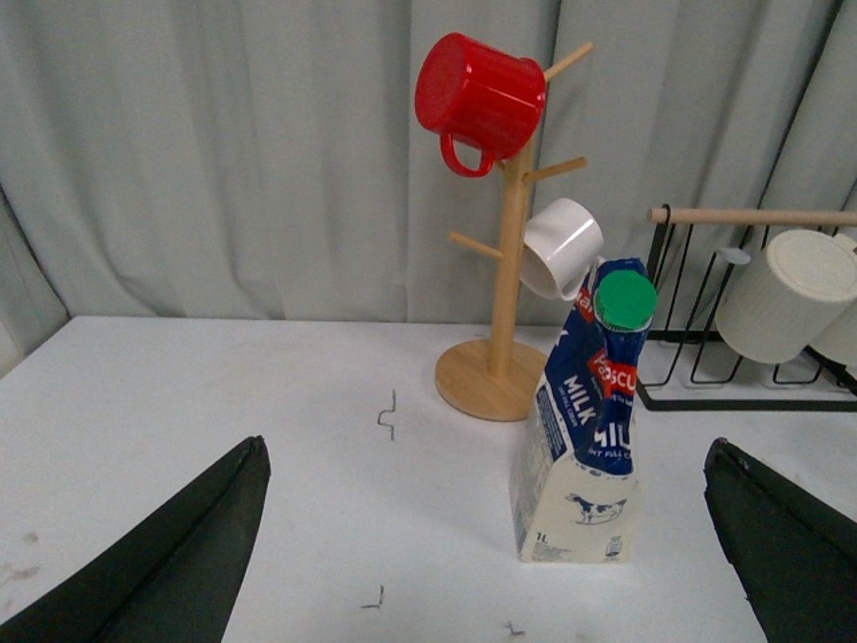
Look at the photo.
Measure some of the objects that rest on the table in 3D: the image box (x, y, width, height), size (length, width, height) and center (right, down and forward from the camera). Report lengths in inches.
1. milk carton: [510, 259, 146, 304]; [3.7, 2.3, 8.3]; [3.5, 2.6, 13.0] in

